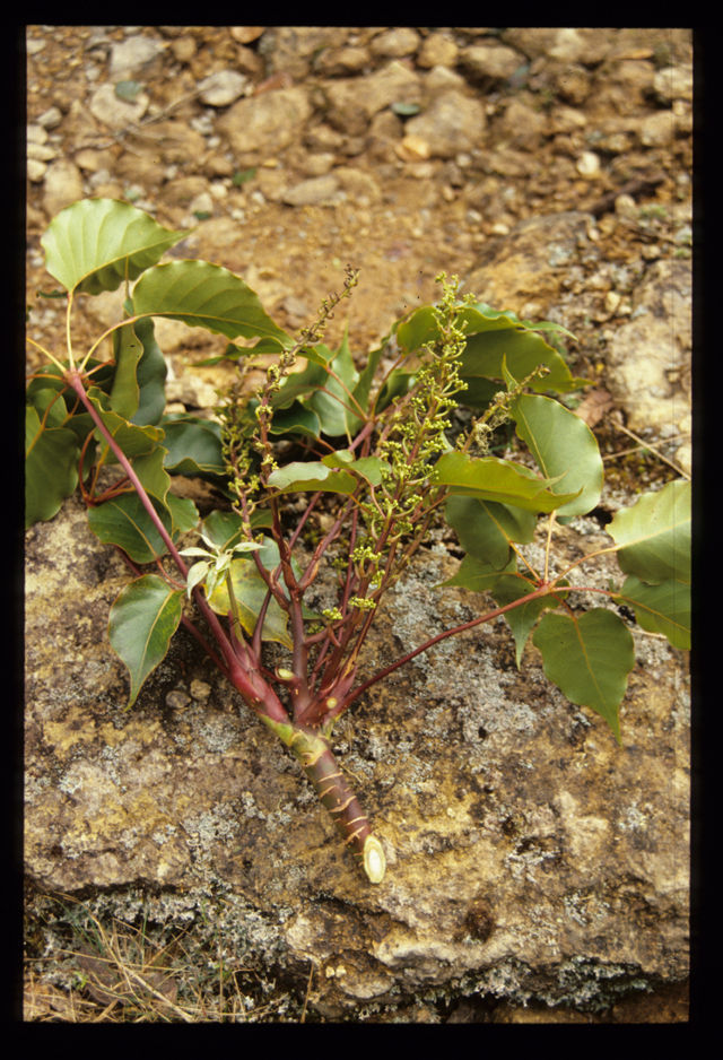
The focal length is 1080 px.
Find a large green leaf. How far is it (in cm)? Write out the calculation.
Position in the image: (493, 350)
Opposite edges: (398, 326), (583, 380)
Apparent span = √((583 - 398)² + (380 - 326)²) = 193 px
True span ≈ 11.8 cm
Depth = focal length · true span / apparent span = 1080 · 11.8 / 193 = 66.0 cm
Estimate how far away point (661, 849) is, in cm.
67.1
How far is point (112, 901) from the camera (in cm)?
65.8
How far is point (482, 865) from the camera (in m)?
0.659
